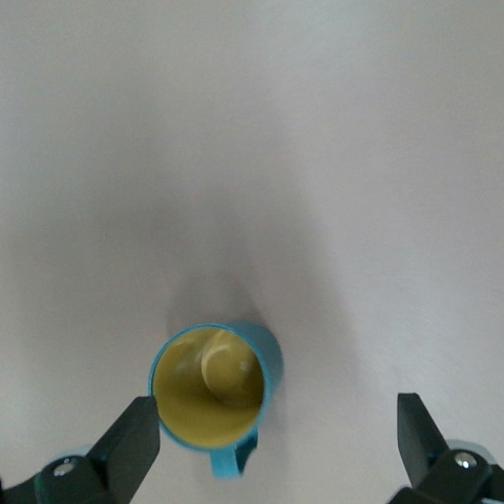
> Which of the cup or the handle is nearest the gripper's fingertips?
The handle
